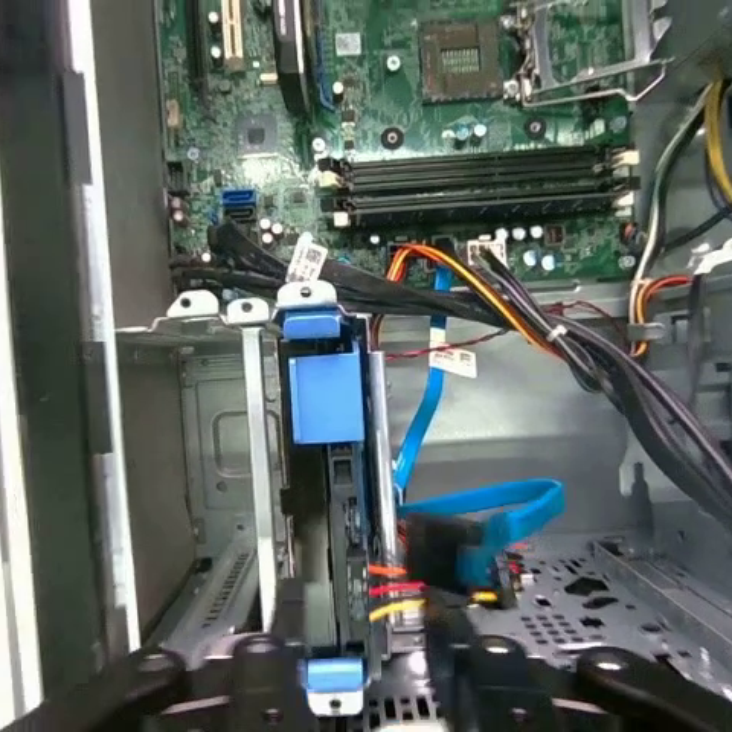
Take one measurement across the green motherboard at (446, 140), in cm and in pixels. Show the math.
Real span ≈ 24.6 cm
Edges: (165, 140), (629, 140)
Apparent span = 629 − 165 = 464 px
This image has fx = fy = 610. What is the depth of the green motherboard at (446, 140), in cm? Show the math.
Depth = focal length × real span / apparent span = 610 × 24.6 / 464 = 32.3 cm
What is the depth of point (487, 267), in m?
0.285
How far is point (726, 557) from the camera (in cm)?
26.5
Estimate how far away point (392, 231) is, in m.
0.316
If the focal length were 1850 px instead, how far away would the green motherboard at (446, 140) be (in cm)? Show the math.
Depth = focal length × real span / apparent span = 1850 × 24.6 / 464 = 98.1 cm
